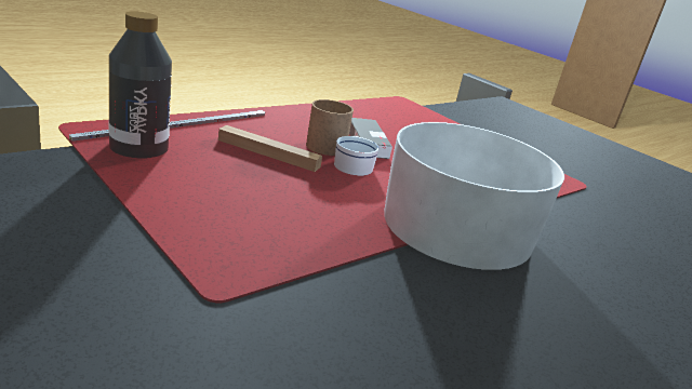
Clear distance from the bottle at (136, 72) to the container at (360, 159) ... 18.4 centimetres
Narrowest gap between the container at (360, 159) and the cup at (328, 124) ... 0.9 centimetres
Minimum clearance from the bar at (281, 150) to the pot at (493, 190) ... 9.2 centimetres
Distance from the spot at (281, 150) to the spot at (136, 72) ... 17.3 centimetres
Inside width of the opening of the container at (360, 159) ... 4.6 centimetres
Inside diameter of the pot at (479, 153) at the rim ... 15.6 centimetres
